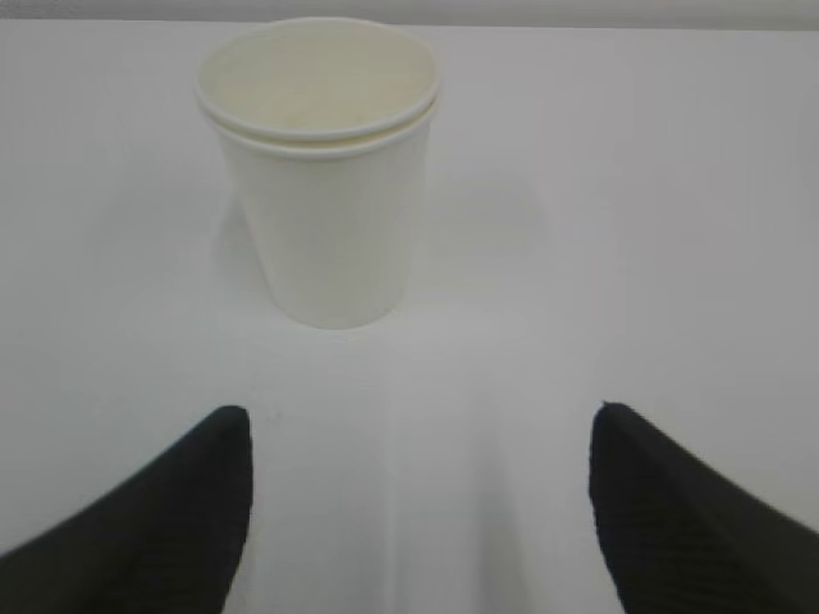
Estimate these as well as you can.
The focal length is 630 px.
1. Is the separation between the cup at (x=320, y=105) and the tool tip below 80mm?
no
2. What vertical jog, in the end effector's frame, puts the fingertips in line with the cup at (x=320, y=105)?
53mm up
